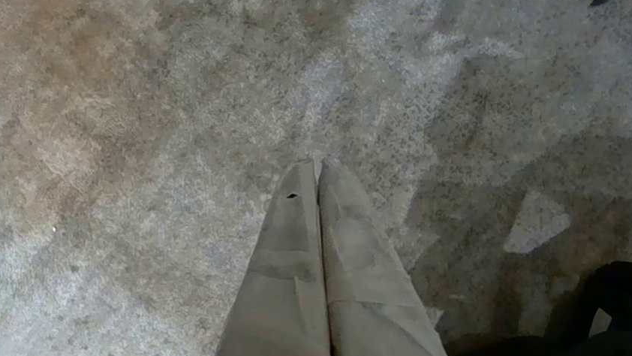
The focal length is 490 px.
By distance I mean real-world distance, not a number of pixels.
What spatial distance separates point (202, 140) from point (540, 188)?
33.8 centimetres

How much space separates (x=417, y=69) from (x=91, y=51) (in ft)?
1.015

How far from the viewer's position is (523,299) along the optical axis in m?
0.528

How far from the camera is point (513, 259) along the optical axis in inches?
20.36

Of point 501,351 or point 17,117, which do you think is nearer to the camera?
point 17,117

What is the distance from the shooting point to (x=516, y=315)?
1.745ft

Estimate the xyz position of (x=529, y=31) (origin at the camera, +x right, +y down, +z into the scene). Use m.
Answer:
(0.193, -0.132, 0.469)

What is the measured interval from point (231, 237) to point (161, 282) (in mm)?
93

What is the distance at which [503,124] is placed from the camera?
486 millimetres

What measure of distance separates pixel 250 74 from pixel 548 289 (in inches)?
14.91

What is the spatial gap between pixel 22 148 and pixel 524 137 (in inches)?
19.56

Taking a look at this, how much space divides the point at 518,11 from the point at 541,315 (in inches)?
12.19

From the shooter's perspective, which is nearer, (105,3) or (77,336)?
(105,3)

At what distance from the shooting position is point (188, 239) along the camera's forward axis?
49.5 centimetres

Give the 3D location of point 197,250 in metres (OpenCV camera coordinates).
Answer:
(-0.126, 0.077, 0.498)

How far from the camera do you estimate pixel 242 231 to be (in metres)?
0.495

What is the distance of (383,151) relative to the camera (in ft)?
1.595

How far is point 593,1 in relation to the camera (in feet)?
1.528

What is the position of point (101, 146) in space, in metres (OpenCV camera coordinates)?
(-0.216, -0.032, 0.469)

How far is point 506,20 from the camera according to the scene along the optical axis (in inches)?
18.33

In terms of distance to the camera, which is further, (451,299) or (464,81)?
(451,299)
